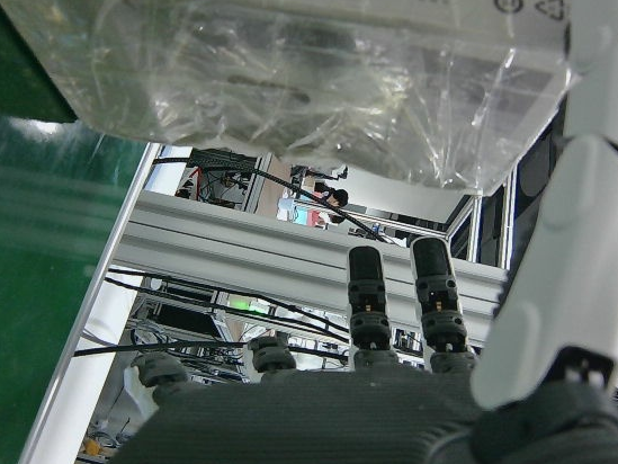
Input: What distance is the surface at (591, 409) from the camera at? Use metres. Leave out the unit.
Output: 0.096
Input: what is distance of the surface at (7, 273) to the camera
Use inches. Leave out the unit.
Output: 8.2
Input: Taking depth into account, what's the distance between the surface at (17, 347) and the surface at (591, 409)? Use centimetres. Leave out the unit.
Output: 22.1
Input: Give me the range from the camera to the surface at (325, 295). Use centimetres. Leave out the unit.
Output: 42.2
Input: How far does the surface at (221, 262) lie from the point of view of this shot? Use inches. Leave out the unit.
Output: 16.7
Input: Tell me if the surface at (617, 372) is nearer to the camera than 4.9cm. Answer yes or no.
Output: No
